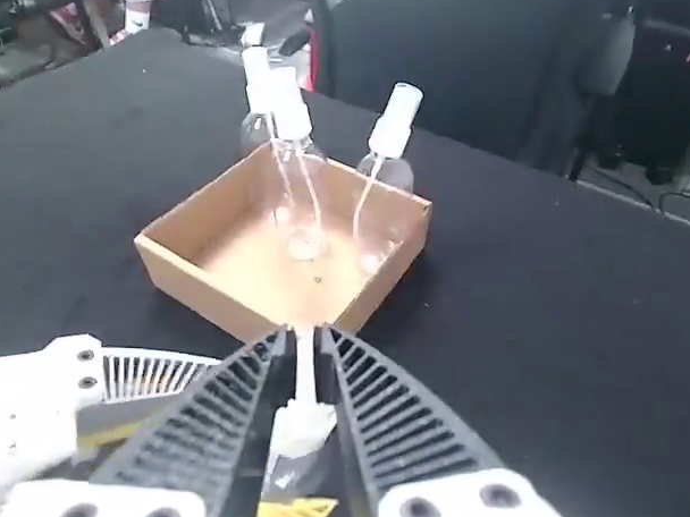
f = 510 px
- Tell me how far it is between the point at [396, 427] and the point at [94, 164].
a: 16.7in b: 8.9in
- a: 16.7in
- For the point at [595, 315] and the point at [246, 217], whose distance to the camera is larger?
a: the point at [595, 315] b: the point at [246, 217]
- b: the point at [246, 217]
- Check if the point at [396, 427] is closer to camera than the point at [94, 164].
a: No b: Yes
- b: Yes
- Does the point at [80, 70] fall at a range of less than 40in from the camera?
a: Yes b: No
- a: Yes
